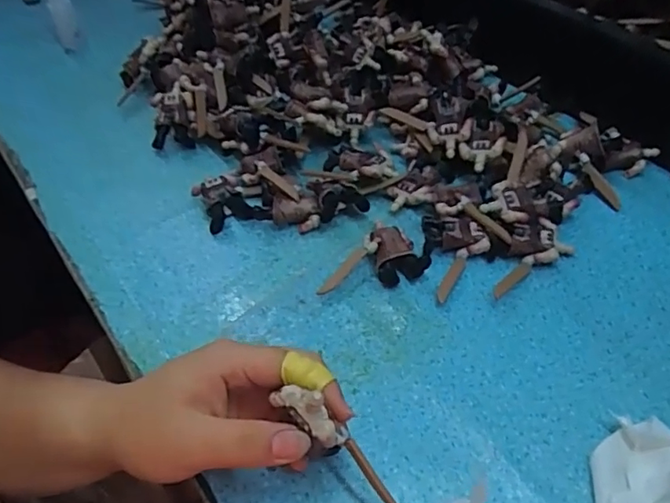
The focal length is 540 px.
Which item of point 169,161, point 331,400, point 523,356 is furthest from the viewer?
point 169,161

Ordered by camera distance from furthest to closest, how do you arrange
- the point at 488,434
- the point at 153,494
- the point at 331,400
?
1. the point at 153,494
2. the point at 488,434
3. the point at 331,400

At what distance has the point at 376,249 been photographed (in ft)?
1.262

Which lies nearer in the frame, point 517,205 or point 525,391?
point 525,391

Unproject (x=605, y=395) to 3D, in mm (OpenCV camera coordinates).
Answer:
(162, 87, 311)

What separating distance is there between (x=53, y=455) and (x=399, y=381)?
191 mm

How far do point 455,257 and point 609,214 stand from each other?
0.132 meters

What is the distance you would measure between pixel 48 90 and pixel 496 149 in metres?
0.495

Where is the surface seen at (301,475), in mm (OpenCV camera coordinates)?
(-18, 124, 300)

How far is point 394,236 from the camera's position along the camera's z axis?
392mm

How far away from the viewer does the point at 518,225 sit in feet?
1.245

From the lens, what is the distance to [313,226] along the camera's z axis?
0.422 metres

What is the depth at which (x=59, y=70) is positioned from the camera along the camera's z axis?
639mm

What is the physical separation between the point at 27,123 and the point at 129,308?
31.7 centimetres

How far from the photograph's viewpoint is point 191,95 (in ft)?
1.642

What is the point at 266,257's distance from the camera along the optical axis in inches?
16.22

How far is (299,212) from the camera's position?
419 mm

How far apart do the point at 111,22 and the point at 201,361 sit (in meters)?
0.522

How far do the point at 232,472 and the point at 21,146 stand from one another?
1.393 feet

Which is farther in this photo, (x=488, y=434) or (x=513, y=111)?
(x=513, y=111)

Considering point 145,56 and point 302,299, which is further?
point 145,56

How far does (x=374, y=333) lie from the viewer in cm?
35.7

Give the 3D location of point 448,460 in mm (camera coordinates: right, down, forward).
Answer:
(64, 117, 296)
